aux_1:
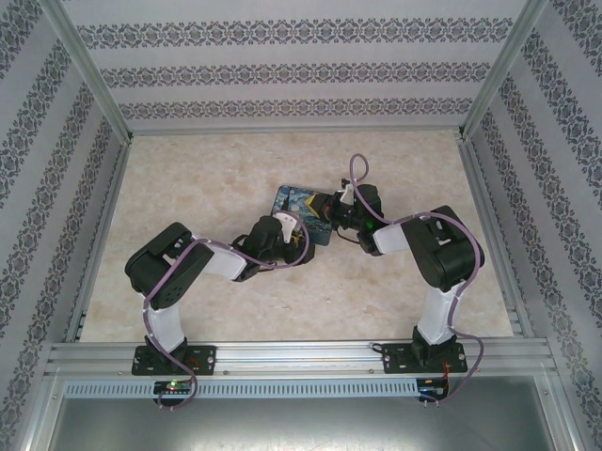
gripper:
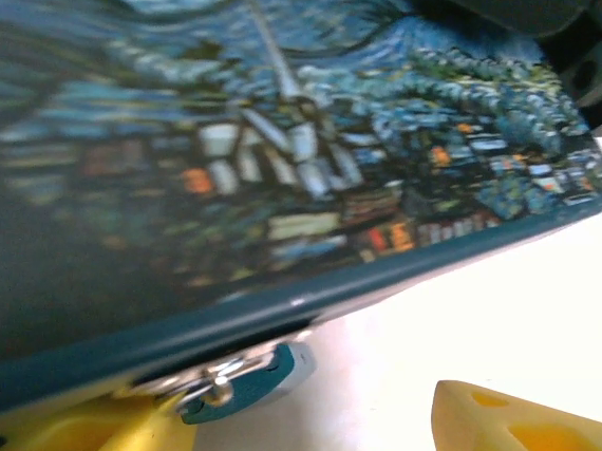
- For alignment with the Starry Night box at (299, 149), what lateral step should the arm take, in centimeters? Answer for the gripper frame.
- left by 0.2cm
